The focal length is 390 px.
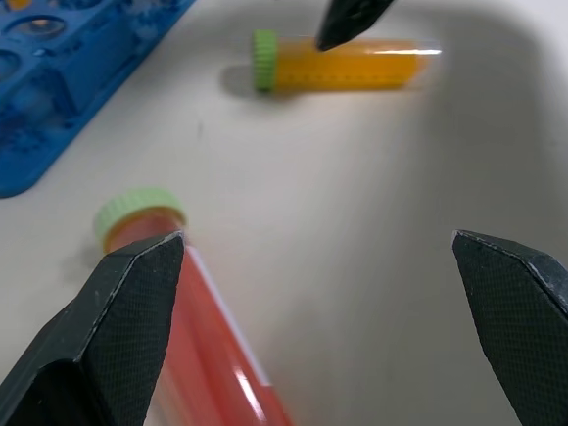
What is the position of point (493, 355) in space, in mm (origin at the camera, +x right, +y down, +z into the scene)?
(45, 31, 83)

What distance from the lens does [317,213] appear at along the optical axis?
178 mm

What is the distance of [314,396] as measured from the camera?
12.9 centimetres

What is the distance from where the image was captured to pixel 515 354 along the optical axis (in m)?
0.074

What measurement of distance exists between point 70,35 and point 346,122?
0.485 feet

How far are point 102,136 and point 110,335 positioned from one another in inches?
6.81

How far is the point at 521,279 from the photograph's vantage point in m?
0.072

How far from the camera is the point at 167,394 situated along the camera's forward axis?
12.1 cm

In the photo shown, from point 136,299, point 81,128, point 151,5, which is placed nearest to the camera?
point 136,299

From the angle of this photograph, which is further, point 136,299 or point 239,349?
point 239,349

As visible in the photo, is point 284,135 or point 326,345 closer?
point 326,345

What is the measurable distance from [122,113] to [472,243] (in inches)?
7.82

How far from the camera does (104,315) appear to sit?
0.060 meters

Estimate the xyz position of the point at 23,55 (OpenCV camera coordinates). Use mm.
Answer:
(-118, -71, 171)

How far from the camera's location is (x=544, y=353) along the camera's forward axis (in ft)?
0.214

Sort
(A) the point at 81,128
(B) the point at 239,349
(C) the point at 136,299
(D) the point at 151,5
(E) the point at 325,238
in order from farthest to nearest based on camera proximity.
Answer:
(D) the point at 151,5
(A) the point at 81,128
(E) the point at 325,238
(B) the point at 239,349
(C) the point at 136,299

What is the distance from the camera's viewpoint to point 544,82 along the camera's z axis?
26.0 centimetres

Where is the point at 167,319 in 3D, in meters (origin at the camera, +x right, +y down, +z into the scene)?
(-0.026, 0.024, 0.087)

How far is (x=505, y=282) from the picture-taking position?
77 millimetres

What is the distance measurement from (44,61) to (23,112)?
0.094 feet

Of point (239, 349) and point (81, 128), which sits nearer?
point (239, 349)

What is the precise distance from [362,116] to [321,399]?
15.8 cm

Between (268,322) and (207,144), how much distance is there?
0.105 m
